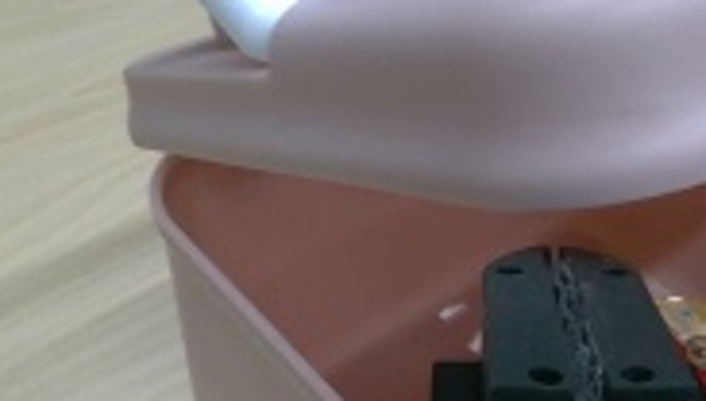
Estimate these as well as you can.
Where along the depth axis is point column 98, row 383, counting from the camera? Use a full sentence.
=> Point column 98, row 383 has a depth from the camera of 31.7 cm.
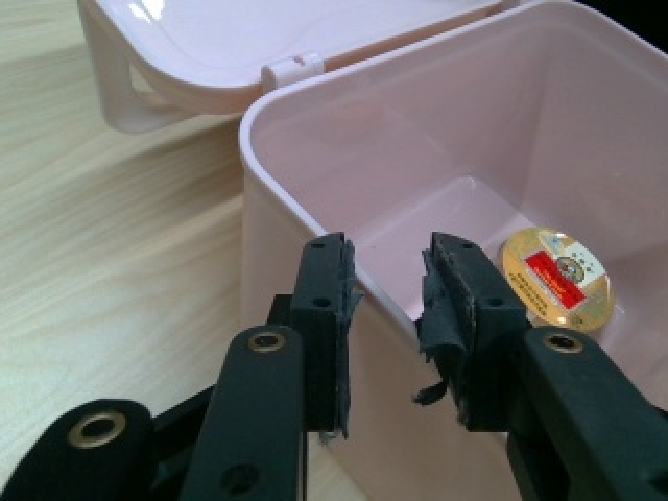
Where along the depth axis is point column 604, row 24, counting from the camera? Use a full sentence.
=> Point column 604, row 24 has a depth from the camera of 23.2 cm.
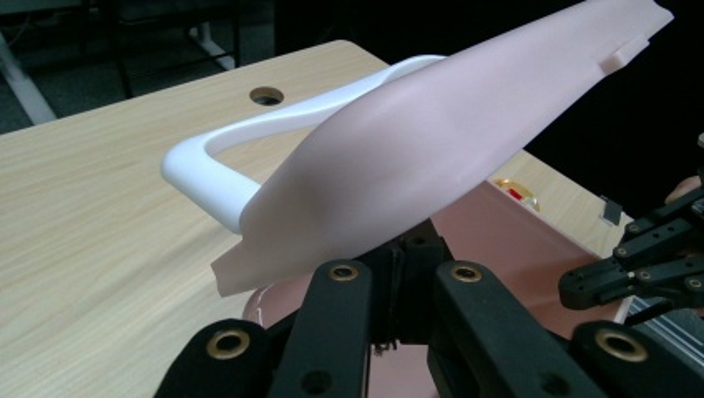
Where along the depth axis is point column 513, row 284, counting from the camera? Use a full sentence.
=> Point column 513, row 284 has a depth from the camera of 31.4 cm.
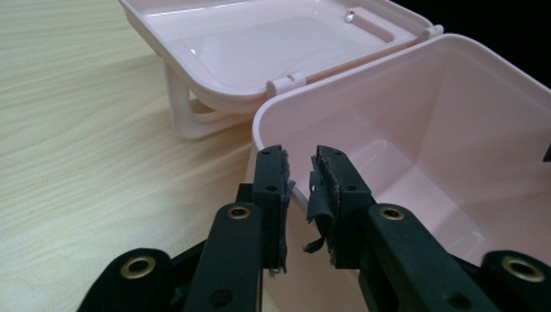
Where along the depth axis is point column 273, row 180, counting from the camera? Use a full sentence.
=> Point column 273, row 180 has a depth from the camera of 8.6 cm.
